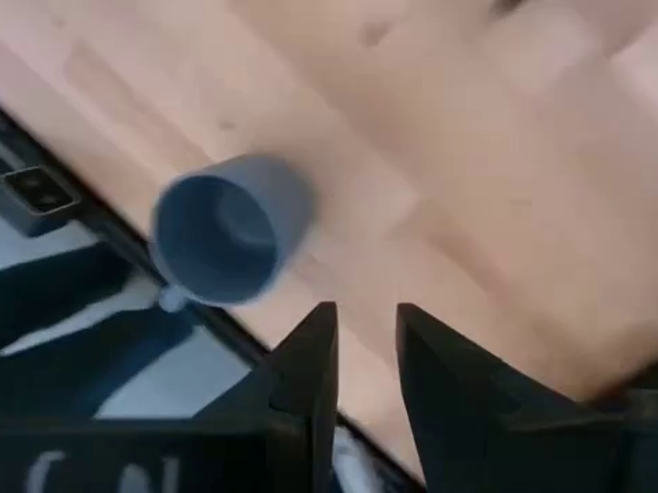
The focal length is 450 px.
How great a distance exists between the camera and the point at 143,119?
1.123 ft

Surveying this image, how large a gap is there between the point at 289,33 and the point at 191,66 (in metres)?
0.077

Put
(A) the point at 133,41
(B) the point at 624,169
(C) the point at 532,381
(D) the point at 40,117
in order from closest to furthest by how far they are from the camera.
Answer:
(C) the point at 532,381 → (B) the point at 624,169 → (A) the point at 133,41 → (D) the point at 40,117

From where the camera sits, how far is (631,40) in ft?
0.862

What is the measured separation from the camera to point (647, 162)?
0.283m

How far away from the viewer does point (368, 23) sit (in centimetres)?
28.9

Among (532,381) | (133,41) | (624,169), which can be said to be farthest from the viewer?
(133,41)

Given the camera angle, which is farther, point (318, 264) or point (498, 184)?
point (318, 264)

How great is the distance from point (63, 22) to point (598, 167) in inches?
15.52

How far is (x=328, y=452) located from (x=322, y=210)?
26.3 centimetres

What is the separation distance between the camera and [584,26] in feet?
0.870

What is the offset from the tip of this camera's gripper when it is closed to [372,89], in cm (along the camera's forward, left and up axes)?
(19.2, -1.8, 12.5)

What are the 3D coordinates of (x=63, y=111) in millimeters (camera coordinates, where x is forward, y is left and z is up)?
(354, 212, 108)

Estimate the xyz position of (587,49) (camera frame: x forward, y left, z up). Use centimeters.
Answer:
(26.9, -15.9, 12.1)

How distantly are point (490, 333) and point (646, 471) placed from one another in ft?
1.077

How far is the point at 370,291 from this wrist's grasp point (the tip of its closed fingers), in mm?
245

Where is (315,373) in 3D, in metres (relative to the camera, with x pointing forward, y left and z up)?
(0.070, 0.002, -0.020)

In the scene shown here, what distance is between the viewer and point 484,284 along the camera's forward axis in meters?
0.332

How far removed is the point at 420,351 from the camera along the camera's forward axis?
0.088 meters

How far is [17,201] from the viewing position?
12.71 inches

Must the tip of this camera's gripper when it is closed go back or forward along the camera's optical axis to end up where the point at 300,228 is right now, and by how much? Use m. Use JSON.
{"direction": "forward", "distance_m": 0.207}

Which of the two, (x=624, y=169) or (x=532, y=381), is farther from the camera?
(x=624, y=169)

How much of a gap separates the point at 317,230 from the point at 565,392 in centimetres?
23.5

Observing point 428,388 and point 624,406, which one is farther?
point 624,406

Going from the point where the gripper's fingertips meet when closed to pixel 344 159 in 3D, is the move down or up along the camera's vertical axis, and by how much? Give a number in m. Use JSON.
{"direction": "up", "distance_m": 0.081}

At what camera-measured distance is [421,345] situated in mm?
87

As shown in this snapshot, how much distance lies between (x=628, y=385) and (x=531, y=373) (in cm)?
6.8
